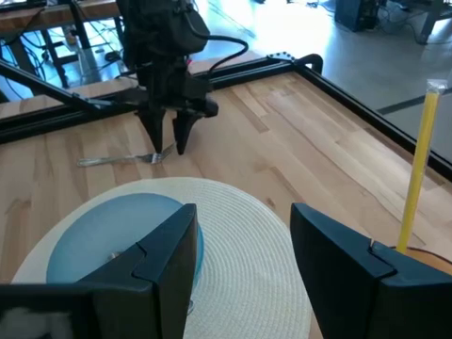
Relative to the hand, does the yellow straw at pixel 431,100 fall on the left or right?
right
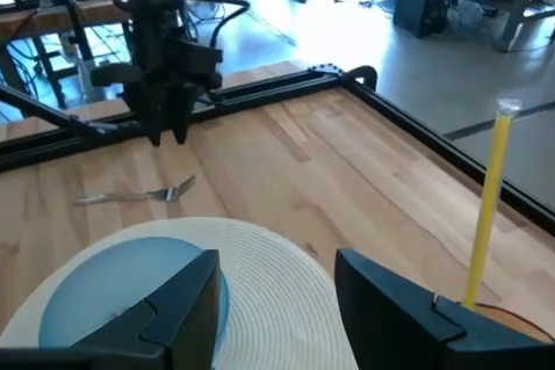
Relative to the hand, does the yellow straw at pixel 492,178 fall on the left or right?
right
